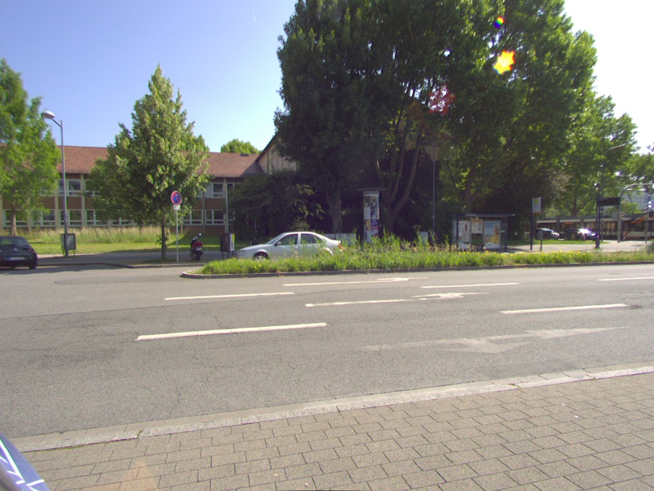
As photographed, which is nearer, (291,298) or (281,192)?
(291,298)

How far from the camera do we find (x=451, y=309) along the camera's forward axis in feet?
25.7

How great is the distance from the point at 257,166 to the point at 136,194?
153 feet

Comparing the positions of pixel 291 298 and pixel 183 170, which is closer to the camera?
pixel 291 298

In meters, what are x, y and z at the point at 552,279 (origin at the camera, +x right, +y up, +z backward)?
(6.65, -0.97, -12.04)

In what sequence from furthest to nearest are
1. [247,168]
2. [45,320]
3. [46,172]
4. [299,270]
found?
[247,168]
[46,172]
[299,270]
[45,320]

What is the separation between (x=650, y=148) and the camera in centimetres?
7063

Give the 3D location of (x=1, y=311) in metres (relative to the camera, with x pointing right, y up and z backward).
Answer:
(-6.26, -1.23, -7.84)

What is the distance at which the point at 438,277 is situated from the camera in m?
12.3

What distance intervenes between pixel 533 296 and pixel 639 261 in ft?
36.1

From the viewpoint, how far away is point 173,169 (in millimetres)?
19400

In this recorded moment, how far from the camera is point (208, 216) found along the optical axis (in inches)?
2419

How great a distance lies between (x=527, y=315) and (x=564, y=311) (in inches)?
36.6

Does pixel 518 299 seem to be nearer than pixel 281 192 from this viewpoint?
Yes

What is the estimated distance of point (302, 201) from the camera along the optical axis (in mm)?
33741

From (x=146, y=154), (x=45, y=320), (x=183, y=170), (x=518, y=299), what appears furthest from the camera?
(x=183, y=170)

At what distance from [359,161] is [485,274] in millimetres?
16092

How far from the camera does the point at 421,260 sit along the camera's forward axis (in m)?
14.3

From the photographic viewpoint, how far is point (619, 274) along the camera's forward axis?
43.1 ft

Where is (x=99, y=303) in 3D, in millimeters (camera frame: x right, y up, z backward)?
(-4678, -1156, -8384)

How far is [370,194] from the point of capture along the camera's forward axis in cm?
3032

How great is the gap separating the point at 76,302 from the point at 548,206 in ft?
127

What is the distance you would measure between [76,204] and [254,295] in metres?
50.1
